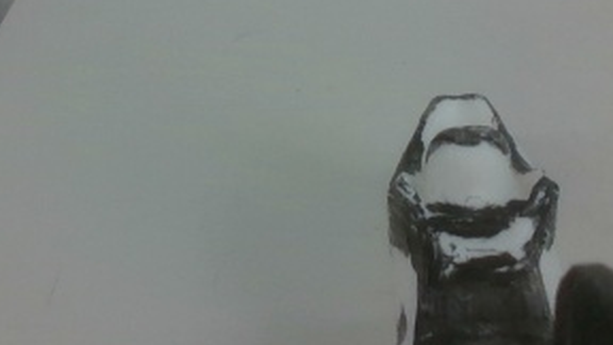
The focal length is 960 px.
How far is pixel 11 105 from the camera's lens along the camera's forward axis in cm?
47.2

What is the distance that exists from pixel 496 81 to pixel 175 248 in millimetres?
169

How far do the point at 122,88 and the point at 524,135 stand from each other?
0.643 ft

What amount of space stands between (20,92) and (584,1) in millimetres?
290

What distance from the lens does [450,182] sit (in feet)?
0.892

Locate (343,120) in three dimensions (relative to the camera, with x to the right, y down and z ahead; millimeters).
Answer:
(17, -23, 429)

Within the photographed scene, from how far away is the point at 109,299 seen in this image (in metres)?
0.350

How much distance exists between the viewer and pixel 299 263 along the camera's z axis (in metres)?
0.355

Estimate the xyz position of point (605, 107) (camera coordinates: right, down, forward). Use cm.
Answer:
(12.5, -2.8, 41.2)

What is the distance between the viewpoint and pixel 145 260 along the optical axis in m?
0.364

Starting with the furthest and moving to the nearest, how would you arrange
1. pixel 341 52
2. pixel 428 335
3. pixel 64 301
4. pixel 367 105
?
pixel 341 52 > pixel 367 105 > pixel 64 301 > pixel 428 335

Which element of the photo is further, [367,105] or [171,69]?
[171,69]

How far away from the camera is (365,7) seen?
0.515 metres

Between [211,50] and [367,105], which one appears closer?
[367,105]

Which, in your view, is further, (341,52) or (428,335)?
(341,52)

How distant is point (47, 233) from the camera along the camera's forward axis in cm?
38.5

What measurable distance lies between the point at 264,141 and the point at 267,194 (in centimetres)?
3.9

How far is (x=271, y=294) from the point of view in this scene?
342 millimetres

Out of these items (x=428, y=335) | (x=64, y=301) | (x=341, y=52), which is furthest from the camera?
(x=341, y=52)

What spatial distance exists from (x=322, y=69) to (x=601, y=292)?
0.365m

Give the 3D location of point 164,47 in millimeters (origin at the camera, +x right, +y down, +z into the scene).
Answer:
(-75, -66, 504)

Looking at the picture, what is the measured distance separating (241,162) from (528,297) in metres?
0.181

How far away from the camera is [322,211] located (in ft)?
1.240
